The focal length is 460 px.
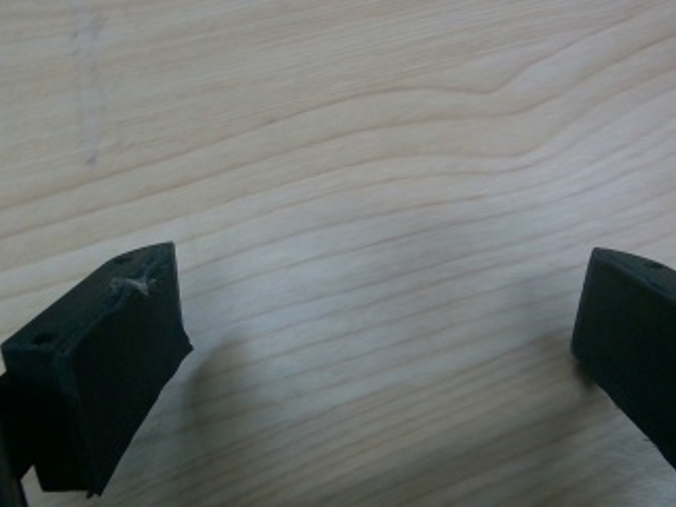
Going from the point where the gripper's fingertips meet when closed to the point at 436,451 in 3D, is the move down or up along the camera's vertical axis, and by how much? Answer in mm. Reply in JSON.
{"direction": "down", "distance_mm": 33}

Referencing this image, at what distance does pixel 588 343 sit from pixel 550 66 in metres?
0.094

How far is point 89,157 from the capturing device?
0.138 metres

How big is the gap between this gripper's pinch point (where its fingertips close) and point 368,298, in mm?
5

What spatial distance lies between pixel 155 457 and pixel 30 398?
0.044 m

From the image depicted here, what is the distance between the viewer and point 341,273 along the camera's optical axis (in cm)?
11.4

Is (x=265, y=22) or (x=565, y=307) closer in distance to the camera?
(x=565, y=307)

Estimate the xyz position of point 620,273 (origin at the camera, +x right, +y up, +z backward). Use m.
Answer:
(0.047, -0.003, -0.077)

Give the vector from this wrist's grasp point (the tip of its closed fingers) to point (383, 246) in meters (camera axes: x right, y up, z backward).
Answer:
(0.002, 0.009, -0.003)

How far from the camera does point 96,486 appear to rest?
0.214 feet

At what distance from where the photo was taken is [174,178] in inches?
5.19

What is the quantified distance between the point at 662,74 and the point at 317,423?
14.1cm

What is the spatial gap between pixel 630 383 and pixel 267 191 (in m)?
0.094

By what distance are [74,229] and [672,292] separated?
13.6 cm

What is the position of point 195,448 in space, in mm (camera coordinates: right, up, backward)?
(-30, -42, -97)

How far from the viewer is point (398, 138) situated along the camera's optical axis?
133mm

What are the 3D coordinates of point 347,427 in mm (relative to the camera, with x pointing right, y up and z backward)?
(2, -37, -97)

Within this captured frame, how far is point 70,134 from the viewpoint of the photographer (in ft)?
0.470

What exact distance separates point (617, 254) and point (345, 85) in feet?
0.311

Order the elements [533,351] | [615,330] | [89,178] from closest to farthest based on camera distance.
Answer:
[615,330] → [533,351] → [89,178]

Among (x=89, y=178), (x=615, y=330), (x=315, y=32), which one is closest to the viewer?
(x=615, y=330)

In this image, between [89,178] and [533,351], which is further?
[89,178]

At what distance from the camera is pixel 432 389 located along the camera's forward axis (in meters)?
0.099

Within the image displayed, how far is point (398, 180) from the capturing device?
12.6 cm

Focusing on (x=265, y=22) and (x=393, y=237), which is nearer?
(x=393, y=237)

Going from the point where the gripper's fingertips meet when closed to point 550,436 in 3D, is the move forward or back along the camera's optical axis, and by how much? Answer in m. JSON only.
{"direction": "back", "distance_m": 0.021}

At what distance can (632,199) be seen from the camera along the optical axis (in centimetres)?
11.7
